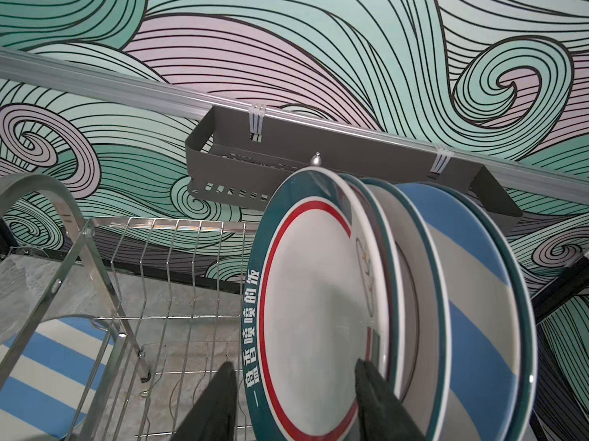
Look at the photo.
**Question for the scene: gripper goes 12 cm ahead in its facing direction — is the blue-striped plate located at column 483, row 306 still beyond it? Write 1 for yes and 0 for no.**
0

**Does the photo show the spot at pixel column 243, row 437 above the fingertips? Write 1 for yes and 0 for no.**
0.

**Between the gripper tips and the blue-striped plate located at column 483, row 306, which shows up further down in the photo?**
The gripper tips.

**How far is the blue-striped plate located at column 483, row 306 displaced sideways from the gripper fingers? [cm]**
10.0 cm right.

